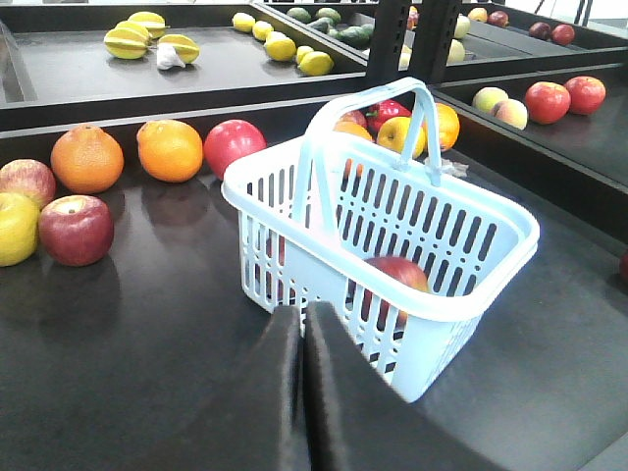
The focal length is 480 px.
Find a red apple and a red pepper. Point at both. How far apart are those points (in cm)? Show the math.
Red apple: pixel (548, 100), depth ~ 108.1 cm
Red pepper: pixel (385, 110), depth ~ 93.3 cm
Offset in the image plane ~ 38.7 cm
Depth offset = 108.1 - 93.3 = 14.8 cm
Distance = sqrt(offset in the image plane**2 + depth offset**2) = sqrt(38.7**2 + 14.8**2) = 41.4 cm
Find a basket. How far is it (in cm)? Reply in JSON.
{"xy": [326, 200], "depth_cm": 37.7}
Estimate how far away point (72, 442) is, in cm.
39.2
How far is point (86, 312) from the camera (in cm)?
50.9
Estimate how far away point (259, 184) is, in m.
0.528
